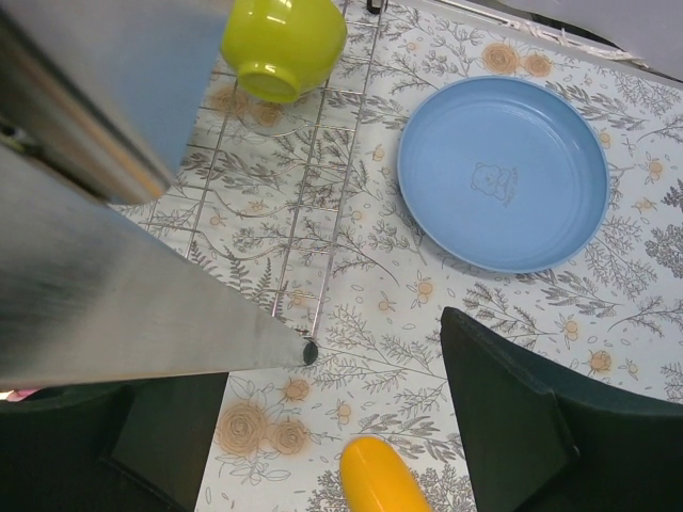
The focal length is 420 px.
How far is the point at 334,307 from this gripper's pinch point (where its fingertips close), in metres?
0.233

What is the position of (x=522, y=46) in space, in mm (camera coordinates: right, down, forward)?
(196, -233, 452)

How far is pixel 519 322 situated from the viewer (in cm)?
38.2

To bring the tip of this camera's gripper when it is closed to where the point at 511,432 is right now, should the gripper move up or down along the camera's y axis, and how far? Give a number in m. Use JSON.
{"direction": "down", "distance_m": 0.017}

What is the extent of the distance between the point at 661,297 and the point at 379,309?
0.878ft

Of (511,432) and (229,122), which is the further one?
(229,122)

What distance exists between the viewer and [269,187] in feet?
1.332

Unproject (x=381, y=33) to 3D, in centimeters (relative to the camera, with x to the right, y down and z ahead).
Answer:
(4.3, -24.6, 45.1)

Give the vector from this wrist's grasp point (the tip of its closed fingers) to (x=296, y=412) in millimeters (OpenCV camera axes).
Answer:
(-38, 111, 210)

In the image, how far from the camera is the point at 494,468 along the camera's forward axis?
0.320ft

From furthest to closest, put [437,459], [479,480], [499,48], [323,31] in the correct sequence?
[499,48], [437,459], [323,31], [479,480]

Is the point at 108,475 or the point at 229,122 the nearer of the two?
the point at 108,475

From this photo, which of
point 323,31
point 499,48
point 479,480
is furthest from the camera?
point 499,48

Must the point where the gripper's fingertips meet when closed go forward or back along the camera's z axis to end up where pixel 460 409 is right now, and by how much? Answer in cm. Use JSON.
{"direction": "back", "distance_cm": 2.5}

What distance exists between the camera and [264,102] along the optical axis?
42.7 centimetres

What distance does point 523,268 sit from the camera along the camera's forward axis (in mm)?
375

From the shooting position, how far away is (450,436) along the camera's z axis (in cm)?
35.8

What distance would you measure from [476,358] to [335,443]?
280mm

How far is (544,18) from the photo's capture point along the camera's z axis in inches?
18.88

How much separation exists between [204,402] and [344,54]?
1.372ft

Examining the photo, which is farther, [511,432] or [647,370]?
[647,370]

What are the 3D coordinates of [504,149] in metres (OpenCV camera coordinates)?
(0.161, -0.110, 0.415)

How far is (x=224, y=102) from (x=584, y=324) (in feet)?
1.345

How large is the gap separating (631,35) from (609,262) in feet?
0.865

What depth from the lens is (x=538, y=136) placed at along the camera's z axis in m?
0.417

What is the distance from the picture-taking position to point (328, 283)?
15.18 inches

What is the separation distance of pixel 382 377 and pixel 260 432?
11.4 cm
